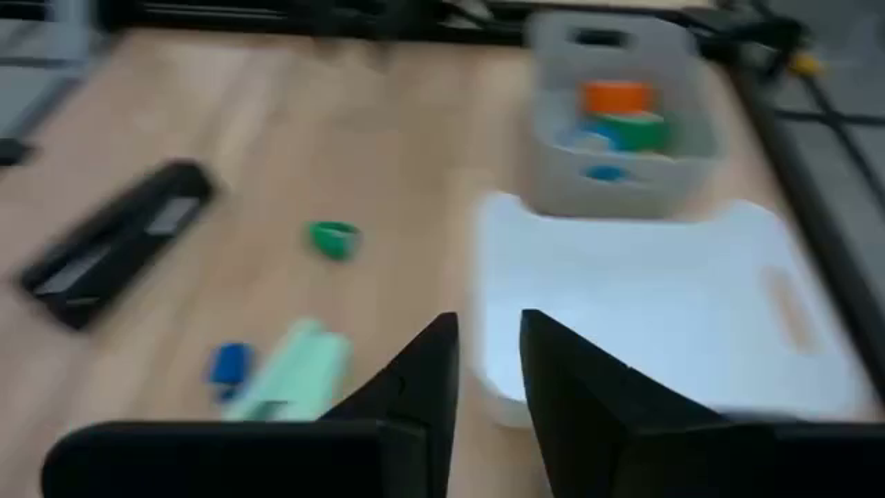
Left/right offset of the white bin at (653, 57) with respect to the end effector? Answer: It's 19.4 cm right.
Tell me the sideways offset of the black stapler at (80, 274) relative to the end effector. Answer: 26.9 cm left to line up with the black stapler at (80, 274).
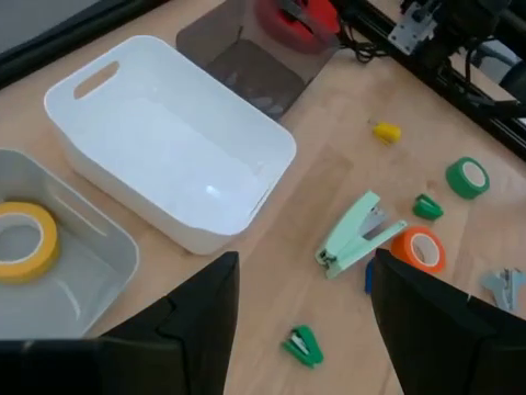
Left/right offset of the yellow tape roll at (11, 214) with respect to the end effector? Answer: It's 21.6 cm left.
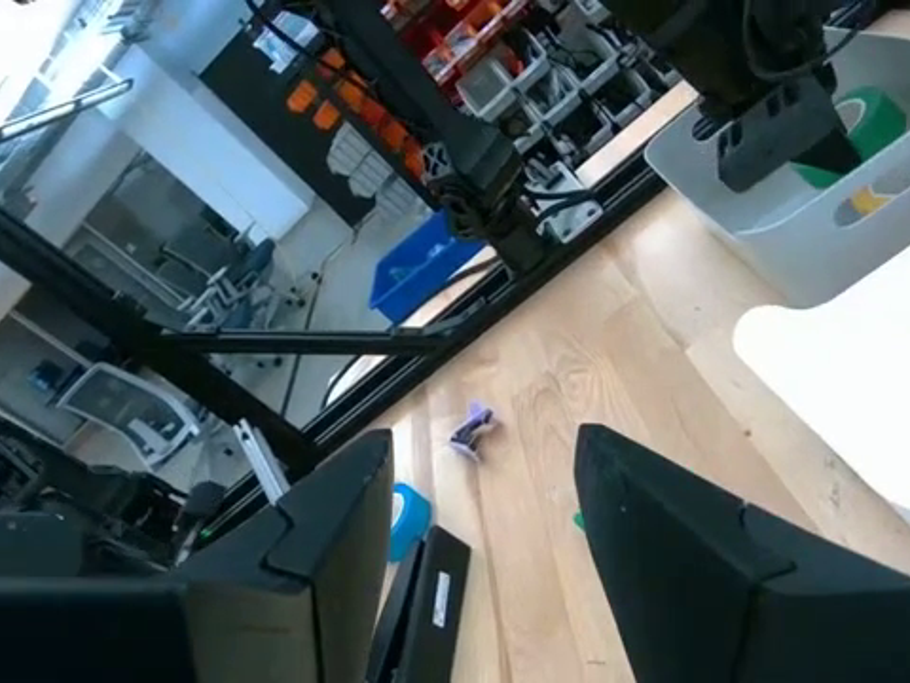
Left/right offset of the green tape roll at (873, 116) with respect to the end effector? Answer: It's 26.7 cm right.
